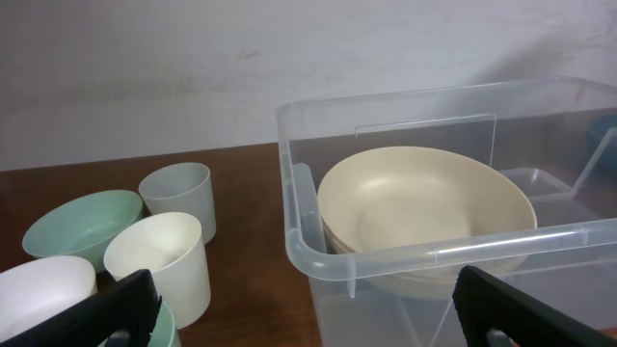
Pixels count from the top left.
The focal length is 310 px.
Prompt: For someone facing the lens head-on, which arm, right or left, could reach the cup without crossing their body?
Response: right

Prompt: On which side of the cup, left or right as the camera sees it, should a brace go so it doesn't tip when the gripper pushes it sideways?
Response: left

